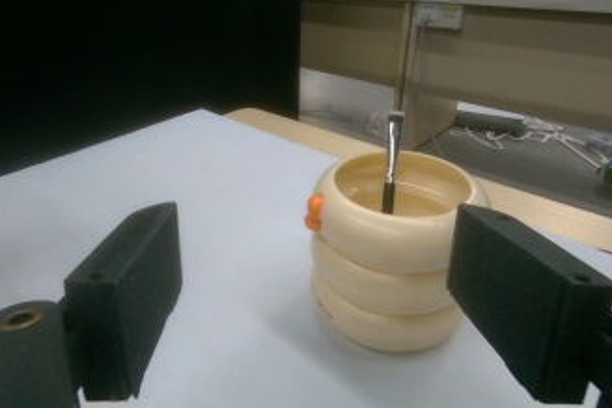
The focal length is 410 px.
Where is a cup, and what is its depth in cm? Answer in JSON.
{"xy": [390, 250], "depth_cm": 20.7}
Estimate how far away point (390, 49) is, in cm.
174.9
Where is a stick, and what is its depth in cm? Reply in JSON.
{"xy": [390, 163], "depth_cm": 26.3}
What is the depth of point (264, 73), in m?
1.312
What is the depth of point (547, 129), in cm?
212.0
